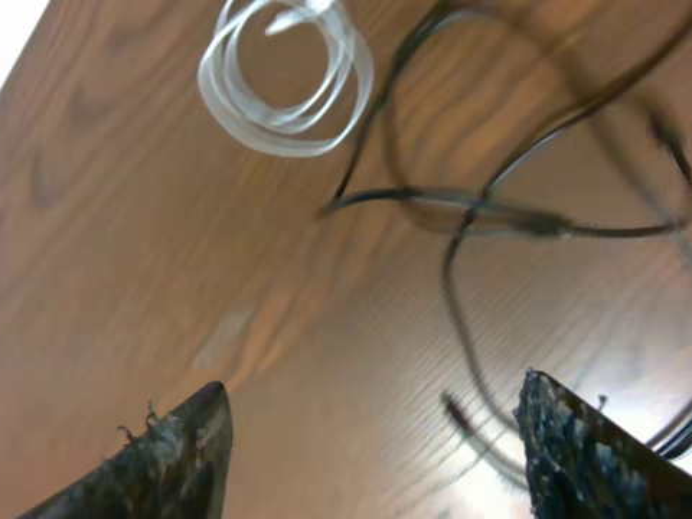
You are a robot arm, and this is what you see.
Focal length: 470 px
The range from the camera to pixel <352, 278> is 35.9 cm.
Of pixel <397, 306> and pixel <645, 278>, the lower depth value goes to pixel <645, 278>.
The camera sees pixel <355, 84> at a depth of 33.3 cm.
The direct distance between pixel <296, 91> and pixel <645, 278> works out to 27.4 cm.
